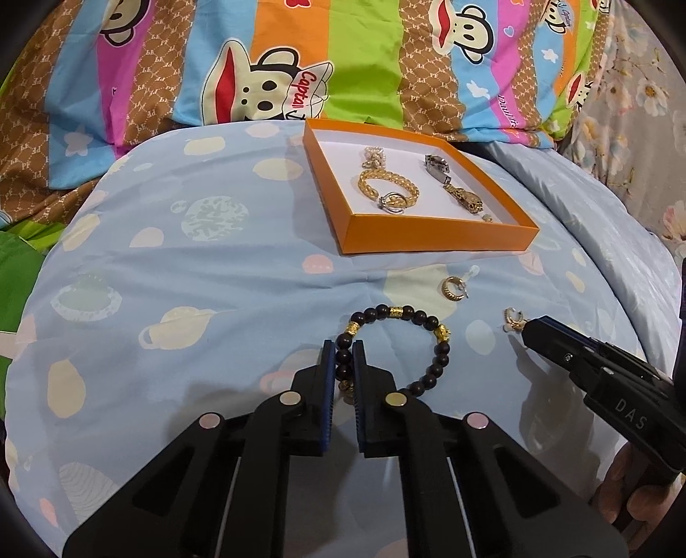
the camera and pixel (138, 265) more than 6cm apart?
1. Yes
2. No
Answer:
1
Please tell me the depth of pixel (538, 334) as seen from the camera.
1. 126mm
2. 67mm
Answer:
1
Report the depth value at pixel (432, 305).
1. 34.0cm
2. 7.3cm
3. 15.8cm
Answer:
3
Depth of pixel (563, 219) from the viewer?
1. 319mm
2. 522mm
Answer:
1
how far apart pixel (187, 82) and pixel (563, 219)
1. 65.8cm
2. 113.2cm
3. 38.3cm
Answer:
1
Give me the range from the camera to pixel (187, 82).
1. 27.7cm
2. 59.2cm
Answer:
1
